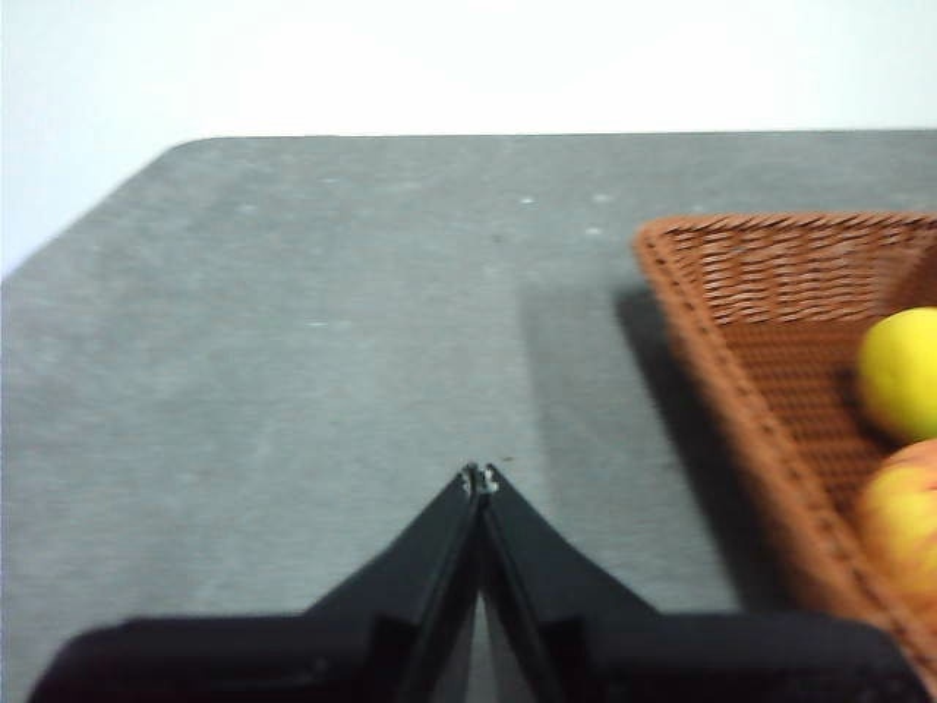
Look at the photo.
1. which way do i move the gripper sideways to line up with the yellow lemon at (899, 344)?
Right
2. left or right: gripper position relative to the brown wicker basket at (769, 299) in the image?
Left
